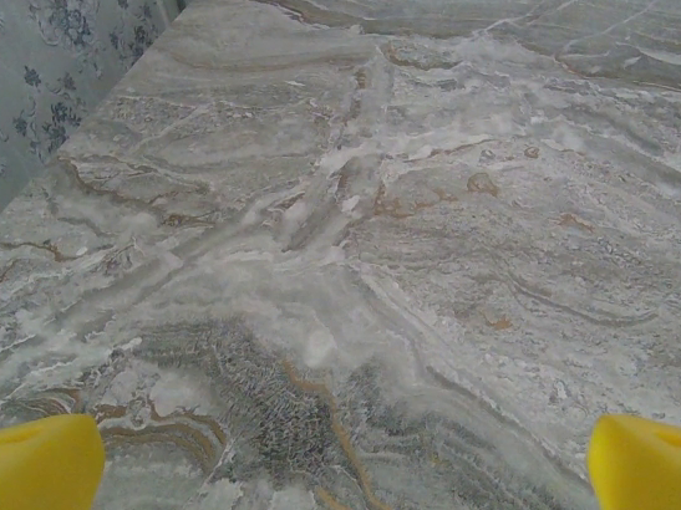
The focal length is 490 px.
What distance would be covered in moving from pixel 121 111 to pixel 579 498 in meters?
0.30

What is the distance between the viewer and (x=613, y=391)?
0.16 meters

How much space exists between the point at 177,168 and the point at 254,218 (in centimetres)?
6.2

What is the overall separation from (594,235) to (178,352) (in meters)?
0.17

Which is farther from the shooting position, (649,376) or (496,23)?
(496,23)

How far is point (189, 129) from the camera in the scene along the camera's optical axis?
0.914 ft

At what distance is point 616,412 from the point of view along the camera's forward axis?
15.4 centimetres

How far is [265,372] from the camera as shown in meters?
0.17

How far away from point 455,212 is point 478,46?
0.486ft

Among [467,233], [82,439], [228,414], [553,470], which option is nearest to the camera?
[82,439]

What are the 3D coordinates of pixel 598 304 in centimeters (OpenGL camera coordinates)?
(9.5, -1.8, -18.0)

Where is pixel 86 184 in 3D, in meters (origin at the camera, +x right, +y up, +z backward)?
(-0.134, 0.037, -0.256)

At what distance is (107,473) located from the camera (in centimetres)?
15.6

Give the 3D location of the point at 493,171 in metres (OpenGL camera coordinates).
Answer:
(0.072, 0.040, -0.232)

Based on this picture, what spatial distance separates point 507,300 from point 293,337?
3.22 inches

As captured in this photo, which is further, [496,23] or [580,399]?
[496,23]

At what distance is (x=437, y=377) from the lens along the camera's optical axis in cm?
16.8

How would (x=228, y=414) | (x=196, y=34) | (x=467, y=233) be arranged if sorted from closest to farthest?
(x=228, y=414) < (x=467, y=233) < (x=196, y=34)

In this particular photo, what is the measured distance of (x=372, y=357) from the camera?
0.572ft

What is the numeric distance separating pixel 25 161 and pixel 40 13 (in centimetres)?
9.7

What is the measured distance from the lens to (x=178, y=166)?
258 mm

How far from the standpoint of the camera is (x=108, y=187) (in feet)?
0.83

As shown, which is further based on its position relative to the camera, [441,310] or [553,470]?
[441,310]
